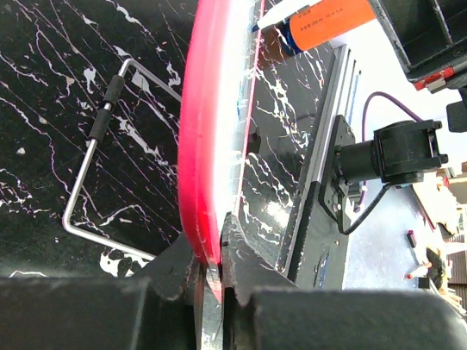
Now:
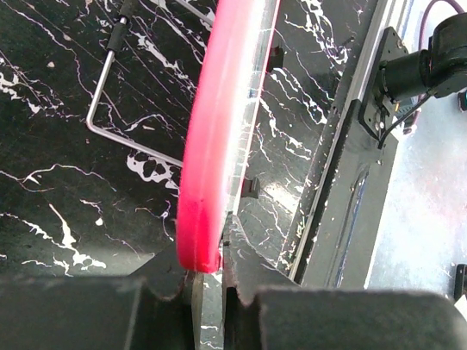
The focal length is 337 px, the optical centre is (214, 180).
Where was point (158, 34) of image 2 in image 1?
[140, 118]
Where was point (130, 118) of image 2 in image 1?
[106, 210]
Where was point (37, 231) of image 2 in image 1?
out of view
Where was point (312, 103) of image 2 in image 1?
[280, 187]
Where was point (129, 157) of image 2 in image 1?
[103, 255]
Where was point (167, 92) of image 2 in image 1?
[146, 180]
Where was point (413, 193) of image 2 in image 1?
[364, 270]
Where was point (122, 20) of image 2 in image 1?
[107, 106]
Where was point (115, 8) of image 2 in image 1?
[97, 89]
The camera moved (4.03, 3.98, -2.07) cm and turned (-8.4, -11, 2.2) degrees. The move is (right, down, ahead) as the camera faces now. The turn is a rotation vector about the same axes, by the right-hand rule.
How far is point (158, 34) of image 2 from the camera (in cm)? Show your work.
Same point in image 1: (140, 118)
Lens distortion: small
Without the rotation = (140, 118) rotated by (8.4, 11, -2.2) degrees = (201, 69)
Shift in x = 201 - 158 = 43 px
Pixels from centre = 201 - 214 = -13 px
Depth = (focal length × move right - pixels from centre × move ahead) / shift = (337 × 4.03 - (-13) × (-2.07)) / 43 = (1358.11 - 26.91) / 43 = 1331.2 / 43 = 31.0 cm
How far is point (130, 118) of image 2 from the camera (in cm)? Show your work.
Same point in image 1: (106, 210)
Lens distortion: small
Without the rotation = (106, 210) rotated by (8.4, 11, -2.2) degrees = (175, 163)
Shift in x = 175 - 130 = 45 px
Pixels from centre = 175 - 214 = -39 px
Depth = (focal length × move right - pixels from centre × move ahead) / shift = (337 × 4.03 - (-39) × (-2.07)) / 45 = (1358.11 - 80.73) / 45 = 1277.38 / 45 = 28.4 cm
